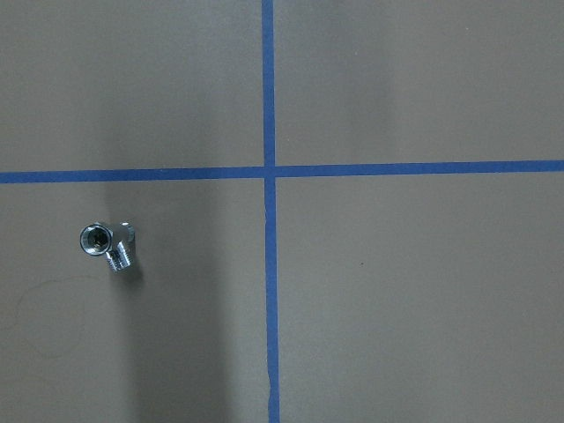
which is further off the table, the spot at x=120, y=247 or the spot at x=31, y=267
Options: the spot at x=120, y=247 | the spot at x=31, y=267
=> the spot at x=120, y=247
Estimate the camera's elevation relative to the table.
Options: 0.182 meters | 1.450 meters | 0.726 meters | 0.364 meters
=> 0.364 meters
